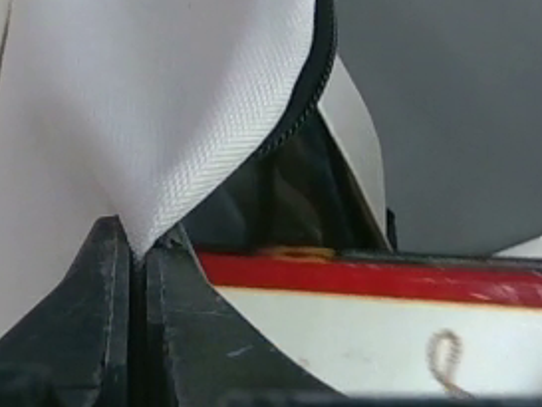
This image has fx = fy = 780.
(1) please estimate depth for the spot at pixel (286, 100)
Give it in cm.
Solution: Approximately 13.8 cm.
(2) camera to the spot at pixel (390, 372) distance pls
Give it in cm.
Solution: It's roughly 24.8 cm from the lens.
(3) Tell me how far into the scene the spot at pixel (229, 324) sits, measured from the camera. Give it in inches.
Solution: The spot at pixel (229, 324) sits about 3.7 in away.
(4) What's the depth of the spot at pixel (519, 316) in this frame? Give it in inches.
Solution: Depth: 9.8 in.
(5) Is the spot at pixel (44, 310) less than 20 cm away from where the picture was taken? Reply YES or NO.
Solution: YES
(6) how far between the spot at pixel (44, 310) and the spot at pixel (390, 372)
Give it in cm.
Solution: Just about 16.9 cm.
